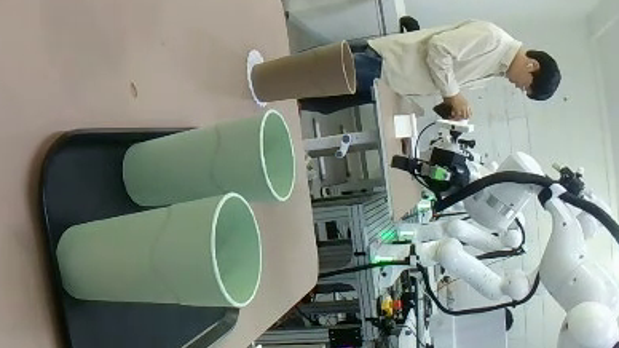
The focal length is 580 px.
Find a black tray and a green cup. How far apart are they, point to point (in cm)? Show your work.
Black tray: at (125, 345), depth ≈ 55.9 cm
Green cup: at (193, 253), depth ≈ 41.1 cm
Gap in the image plane ≈ 13.6 cm
Depth gap = 55.9 − 41.1 = 14.8 cm
Total distance = √(gap in the image plane² + depth gap²) = √(13.6² + 14.8²) = 20.1 cm
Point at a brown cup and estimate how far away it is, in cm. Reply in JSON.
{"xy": [321, 72], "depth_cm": 89.0}
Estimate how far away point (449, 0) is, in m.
4.270
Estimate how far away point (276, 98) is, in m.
0.957
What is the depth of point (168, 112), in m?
0.691
